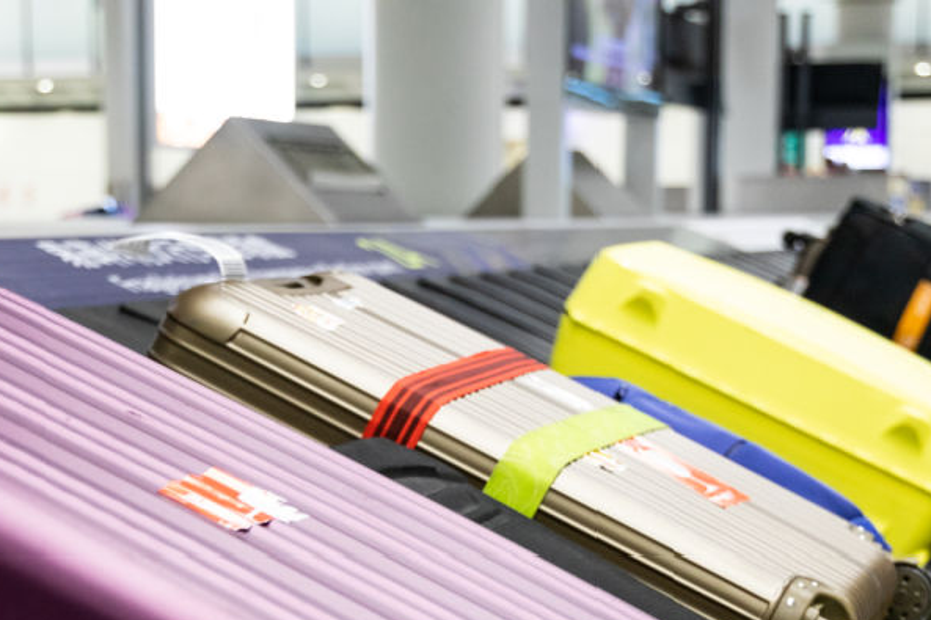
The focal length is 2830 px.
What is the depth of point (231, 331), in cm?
227.4
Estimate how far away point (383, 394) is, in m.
2.235
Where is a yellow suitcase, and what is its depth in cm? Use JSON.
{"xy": [792, 385], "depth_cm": 290.5}
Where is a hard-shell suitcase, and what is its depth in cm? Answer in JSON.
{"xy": [547, 460], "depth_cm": 221.3}
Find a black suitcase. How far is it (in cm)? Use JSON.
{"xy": [591, 568], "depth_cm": 206.5}
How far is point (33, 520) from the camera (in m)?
1.630
